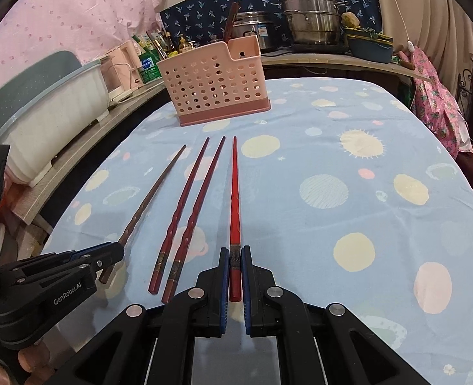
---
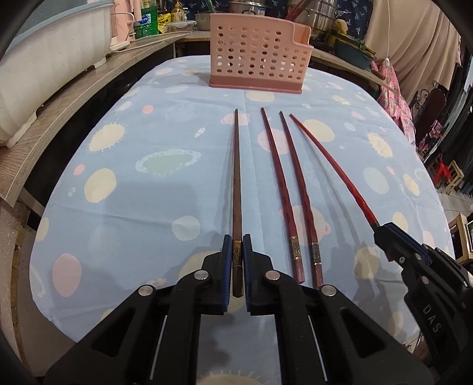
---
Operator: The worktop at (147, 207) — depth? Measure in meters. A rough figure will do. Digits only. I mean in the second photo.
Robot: 0.16
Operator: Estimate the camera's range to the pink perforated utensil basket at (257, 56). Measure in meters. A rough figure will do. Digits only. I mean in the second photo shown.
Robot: 0.25
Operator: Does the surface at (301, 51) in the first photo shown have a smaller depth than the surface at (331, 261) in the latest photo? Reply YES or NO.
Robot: NO
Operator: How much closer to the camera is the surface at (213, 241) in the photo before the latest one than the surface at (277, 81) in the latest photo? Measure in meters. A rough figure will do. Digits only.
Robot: 0.12
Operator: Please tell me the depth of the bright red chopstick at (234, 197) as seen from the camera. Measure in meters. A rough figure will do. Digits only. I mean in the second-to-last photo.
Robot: 0.19
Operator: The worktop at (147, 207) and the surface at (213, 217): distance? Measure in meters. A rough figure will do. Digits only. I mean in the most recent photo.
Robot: 0.06
